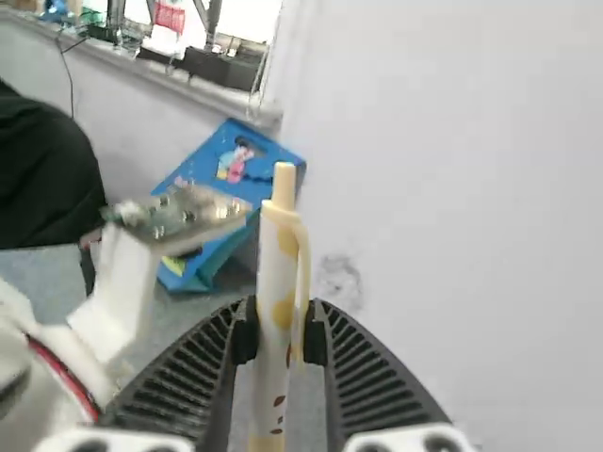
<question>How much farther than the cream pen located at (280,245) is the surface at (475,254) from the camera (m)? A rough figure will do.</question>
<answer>0.36</answer>
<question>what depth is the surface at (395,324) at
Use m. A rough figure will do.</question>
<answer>0.55</answer>
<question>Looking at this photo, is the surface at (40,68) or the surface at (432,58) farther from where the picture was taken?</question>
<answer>surface at (40,68)</answer>
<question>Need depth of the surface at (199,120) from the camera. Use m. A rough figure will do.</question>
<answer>0.74</answer>
